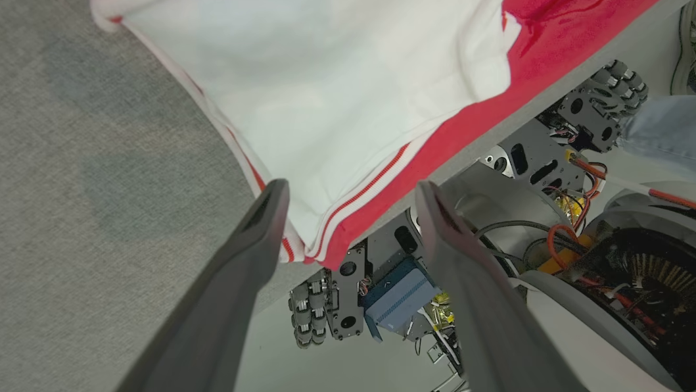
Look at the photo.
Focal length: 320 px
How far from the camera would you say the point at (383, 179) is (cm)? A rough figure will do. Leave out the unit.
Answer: 18
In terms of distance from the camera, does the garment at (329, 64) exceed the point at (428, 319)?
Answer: no
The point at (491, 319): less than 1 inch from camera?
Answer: no
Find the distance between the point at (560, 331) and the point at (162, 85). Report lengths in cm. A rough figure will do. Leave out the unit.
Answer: 29
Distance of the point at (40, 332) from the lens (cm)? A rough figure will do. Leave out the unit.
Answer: 16
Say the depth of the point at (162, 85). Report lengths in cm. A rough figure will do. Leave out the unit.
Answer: 12
